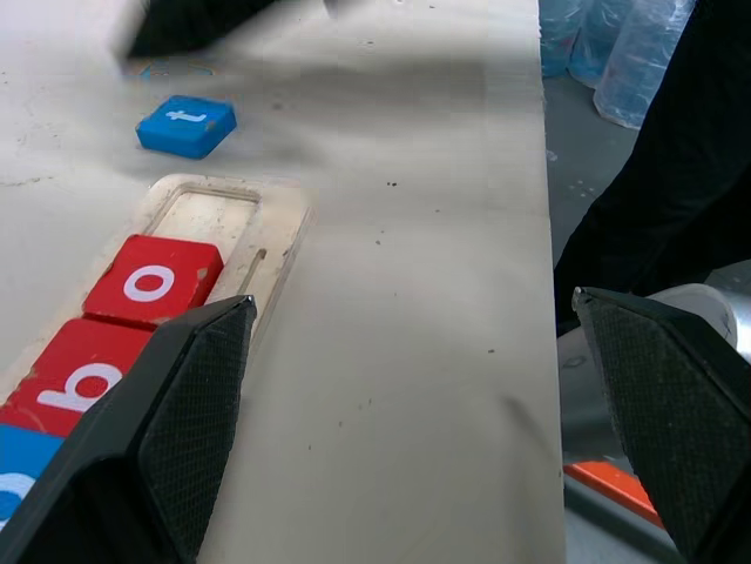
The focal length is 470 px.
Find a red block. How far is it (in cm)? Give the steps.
Location: (157, 276)
Endpoints: (102, 276), (211, 289)
Size in pixels = √((211 − 102)² + (289 − 276)²) = 110 px
Real size ≈ 3.2 cm
Depth = focal length × real size / size in pixels = 470 × 3.2 / 110 = 13.7 cm
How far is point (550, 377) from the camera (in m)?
0.130
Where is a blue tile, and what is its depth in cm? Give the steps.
Location: (185, 126)
Endpoints: (145, 119), (227, 133)
Size in pixels = √((227 − 145)² + (133 − 119)²) = 83 px
Real size ≈ 3.3 cm
Depth = focal length × real size / size in pixels = 470 × 3.3 / 83 = 18.7 cm
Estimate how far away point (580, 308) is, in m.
0.103
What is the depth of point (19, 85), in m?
0.222
